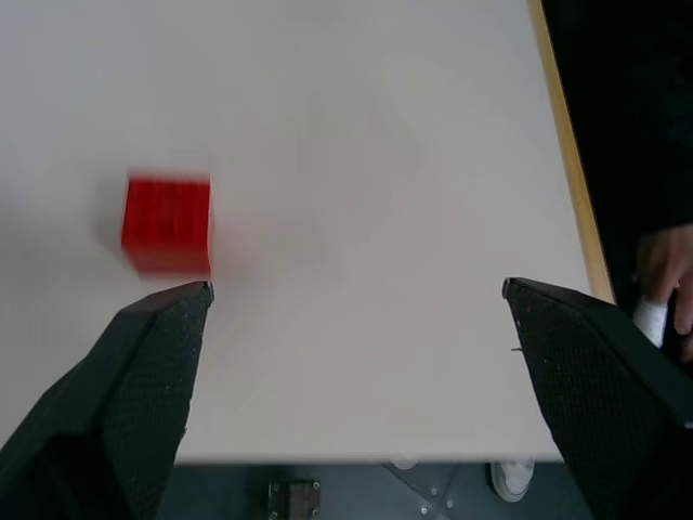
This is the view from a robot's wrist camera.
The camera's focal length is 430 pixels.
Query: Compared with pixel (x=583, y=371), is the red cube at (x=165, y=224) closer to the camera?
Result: no
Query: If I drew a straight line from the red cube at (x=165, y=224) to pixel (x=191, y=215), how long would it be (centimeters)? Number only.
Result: 1.1
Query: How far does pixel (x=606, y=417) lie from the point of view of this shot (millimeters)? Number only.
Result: 67
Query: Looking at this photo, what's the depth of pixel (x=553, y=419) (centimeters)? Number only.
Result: 8.2
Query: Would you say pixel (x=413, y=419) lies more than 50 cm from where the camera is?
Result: no
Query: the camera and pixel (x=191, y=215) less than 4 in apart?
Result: no
